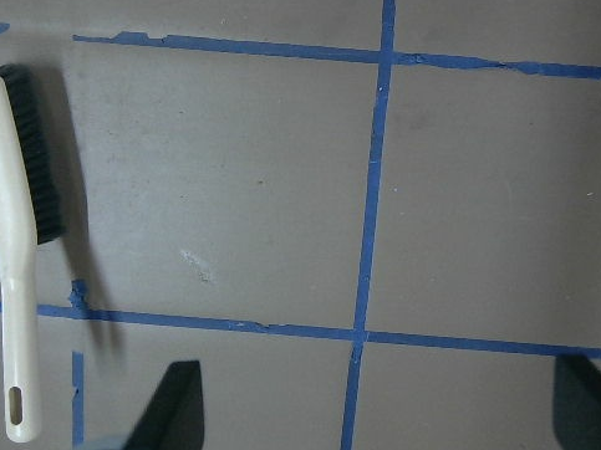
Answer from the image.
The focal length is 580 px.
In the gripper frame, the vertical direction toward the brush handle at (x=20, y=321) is down.
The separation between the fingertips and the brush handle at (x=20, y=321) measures 37.5 centimetres.
